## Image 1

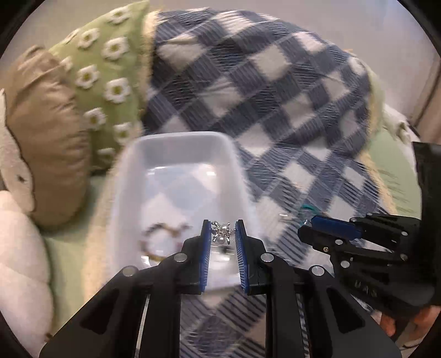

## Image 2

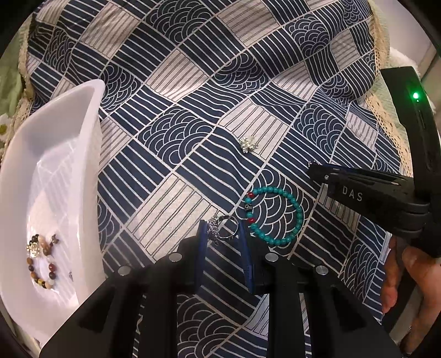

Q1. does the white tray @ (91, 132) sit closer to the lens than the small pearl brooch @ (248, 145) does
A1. yes

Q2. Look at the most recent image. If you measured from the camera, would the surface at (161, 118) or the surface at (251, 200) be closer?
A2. the surface at (251, 200)

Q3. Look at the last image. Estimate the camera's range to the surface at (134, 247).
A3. 13.7 cm

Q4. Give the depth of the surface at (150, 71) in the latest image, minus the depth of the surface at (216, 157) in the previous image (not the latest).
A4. -15.7 cm

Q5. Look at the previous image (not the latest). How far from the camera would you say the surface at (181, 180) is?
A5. 34.9 cm

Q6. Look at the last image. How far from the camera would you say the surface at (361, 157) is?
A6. 19.5 cm

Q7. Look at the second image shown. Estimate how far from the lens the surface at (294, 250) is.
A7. 14.8 cm

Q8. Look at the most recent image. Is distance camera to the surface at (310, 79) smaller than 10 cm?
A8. no

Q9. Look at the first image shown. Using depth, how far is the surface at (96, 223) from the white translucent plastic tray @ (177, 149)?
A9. 22.4 cm

